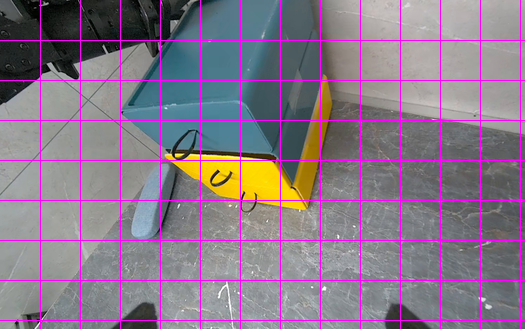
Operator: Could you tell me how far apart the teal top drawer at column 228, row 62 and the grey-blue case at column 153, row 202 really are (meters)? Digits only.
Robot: 0.342
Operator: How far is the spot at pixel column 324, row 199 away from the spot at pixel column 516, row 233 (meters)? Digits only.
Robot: 0.227
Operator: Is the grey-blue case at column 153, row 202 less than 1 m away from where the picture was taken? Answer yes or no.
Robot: Yes
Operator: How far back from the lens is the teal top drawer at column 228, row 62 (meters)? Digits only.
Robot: 0.256
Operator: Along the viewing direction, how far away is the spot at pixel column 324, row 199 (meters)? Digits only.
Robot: 0.370
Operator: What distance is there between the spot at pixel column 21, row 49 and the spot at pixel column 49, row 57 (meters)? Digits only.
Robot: 0.021
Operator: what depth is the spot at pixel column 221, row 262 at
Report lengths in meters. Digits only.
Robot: 0.389
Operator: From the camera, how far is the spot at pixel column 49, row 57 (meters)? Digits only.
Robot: 0.266
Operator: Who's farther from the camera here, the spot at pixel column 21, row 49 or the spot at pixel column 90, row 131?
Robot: spot at pixel column 90, row 131
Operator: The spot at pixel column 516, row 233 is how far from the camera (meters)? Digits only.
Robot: 0.251
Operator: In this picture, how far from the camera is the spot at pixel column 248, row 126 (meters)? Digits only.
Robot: 0.243
